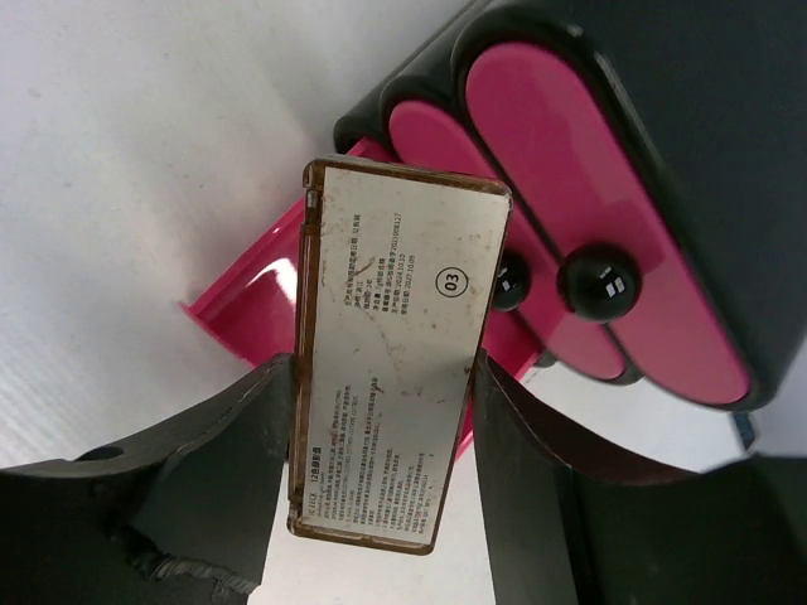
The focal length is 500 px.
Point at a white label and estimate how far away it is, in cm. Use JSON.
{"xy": [410, 248], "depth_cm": 12.4}
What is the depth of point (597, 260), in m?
0.177
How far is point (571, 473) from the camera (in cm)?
6.4
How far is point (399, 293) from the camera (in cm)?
12.9
